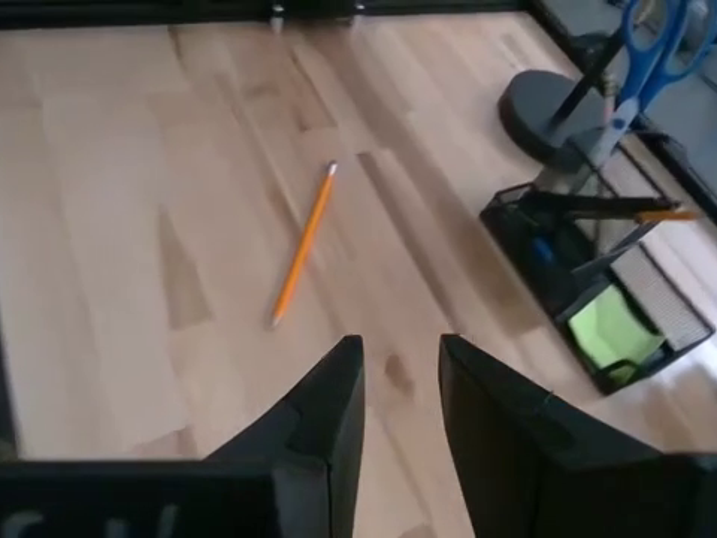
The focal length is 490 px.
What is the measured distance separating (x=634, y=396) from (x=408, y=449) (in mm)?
223

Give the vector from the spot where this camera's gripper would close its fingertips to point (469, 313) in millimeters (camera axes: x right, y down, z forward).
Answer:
(87, 20, 322)

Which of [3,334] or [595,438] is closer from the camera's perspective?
[595,438]

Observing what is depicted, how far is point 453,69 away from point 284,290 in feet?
1.277

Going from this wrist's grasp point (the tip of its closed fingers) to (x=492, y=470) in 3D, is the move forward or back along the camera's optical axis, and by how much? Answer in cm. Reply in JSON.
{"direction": "back", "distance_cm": 3.4}

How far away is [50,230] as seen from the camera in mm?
371

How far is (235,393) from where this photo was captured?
345 mm

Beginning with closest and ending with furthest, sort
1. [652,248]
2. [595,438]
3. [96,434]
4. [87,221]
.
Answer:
[595,438]
[96,434]
[87,221]
[652,248]

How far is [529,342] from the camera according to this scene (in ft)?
1.411

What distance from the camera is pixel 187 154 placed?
44.0cm

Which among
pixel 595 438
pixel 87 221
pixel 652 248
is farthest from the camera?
pixel 652 248

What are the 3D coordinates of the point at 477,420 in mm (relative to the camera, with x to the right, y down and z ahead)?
(20, 25, 80)

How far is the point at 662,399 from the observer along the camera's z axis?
17.16 inches

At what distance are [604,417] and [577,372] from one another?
4.2cm

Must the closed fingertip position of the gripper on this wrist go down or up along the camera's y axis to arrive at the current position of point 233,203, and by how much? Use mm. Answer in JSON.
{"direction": "up", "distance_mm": 75}

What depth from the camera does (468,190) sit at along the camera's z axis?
0.508 meters

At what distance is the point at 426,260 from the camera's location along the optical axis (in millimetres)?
448

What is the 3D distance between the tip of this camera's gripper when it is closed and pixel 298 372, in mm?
268

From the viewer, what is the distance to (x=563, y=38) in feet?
2.299

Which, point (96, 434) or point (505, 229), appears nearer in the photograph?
point (96, 434)

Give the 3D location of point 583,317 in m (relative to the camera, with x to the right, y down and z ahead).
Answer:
(0.206, 0.045, 0.446)

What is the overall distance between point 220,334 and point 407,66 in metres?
0.405

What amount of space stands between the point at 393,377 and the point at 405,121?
29.4 cm

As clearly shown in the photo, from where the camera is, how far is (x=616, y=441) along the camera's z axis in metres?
0.061

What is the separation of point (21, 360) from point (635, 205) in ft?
1.563

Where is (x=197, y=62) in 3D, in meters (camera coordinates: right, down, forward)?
(-0.166, -0.214, 0.504)

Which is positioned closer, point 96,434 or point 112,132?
point 96,434
